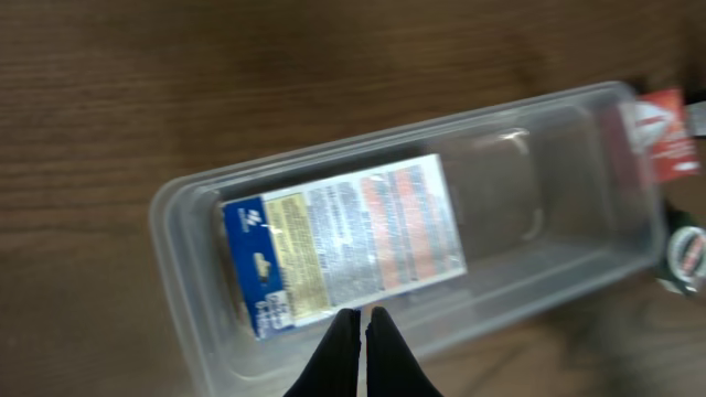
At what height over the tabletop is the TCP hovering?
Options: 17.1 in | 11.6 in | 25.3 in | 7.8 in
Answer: 7.8 in
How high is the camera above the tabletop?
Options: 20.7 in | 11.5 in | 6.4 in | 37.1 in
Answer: 11.5 in
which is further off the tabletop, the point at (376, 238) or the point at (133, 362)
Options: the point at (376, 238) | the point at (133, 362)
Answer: the point at (376, 238)
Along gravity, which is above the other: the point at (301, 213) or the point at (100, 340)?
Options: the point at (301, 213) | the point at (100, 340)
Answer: the point at (301, 213)
